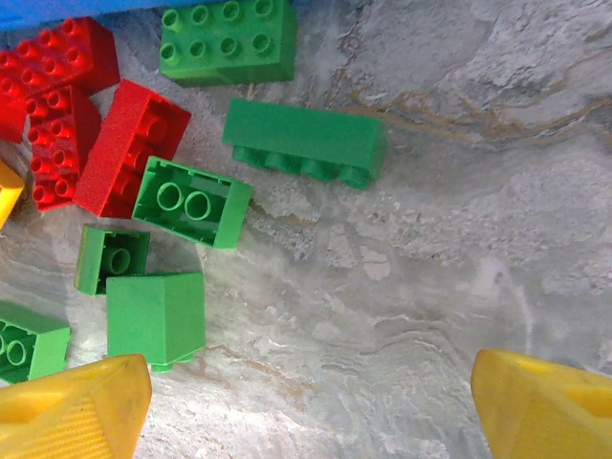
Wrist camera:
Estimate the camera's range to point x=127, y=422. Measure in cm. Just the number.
8
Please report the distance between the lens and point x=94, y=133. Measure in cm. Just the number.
21
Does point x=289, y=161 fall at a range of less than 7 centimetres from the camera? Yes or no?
no
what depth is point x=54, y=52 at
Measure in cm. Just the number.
20
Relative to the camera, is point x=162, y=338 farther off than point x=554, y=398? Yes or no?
yes
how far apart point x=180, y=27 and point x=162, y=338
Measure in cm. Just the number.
14
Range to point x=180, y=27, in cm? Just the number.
18
